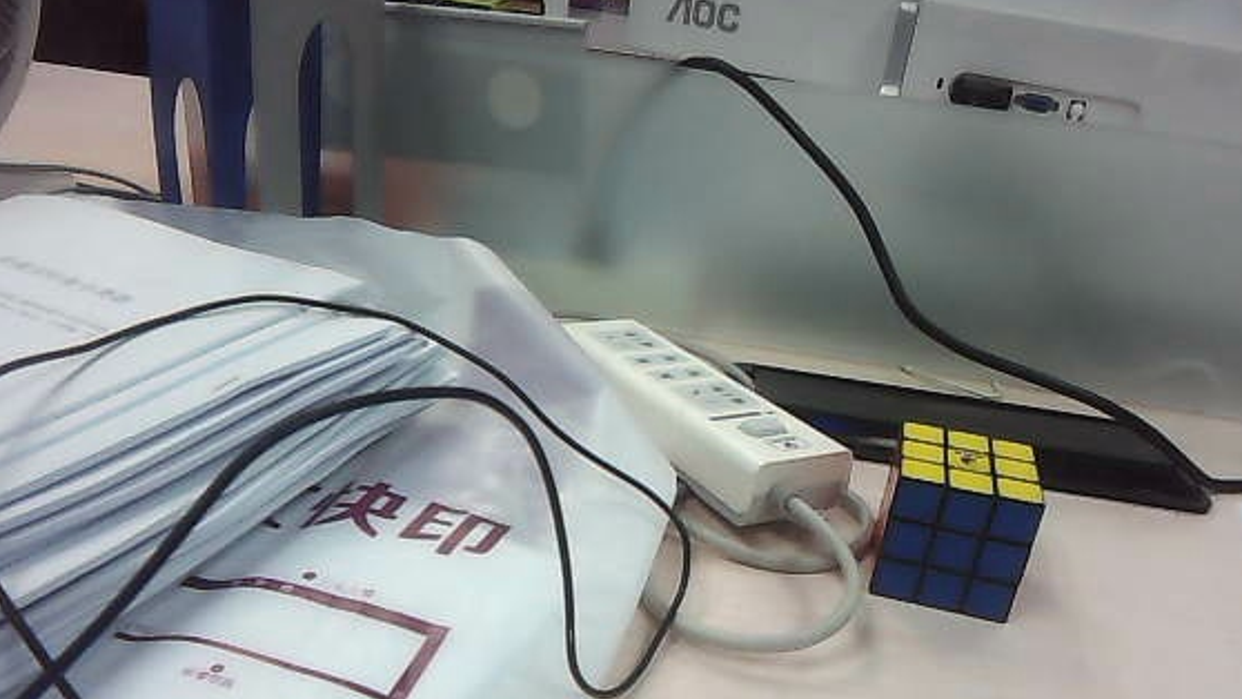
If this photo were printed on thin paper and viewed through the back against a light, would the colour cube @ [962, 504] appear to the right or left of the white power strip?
left
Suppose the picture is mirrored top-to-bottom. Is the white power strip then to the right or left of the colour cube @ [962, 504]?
left
